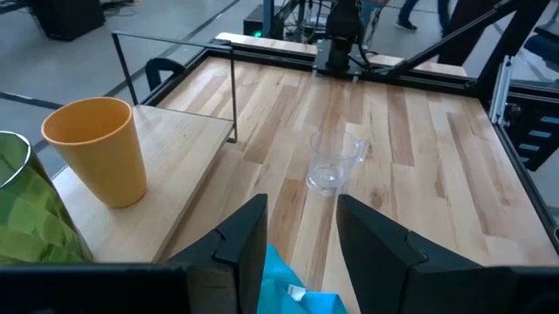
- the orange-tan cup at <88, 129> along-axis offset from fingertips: 228 mm
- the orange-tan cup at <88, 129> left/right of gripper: Left
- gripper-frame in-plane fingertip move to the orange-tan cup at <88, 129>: 240 mm to the left, then 25 mm down
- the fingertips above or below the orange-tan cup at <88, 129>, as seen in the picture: Below
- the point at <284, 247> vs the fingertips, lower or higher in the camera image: Lower
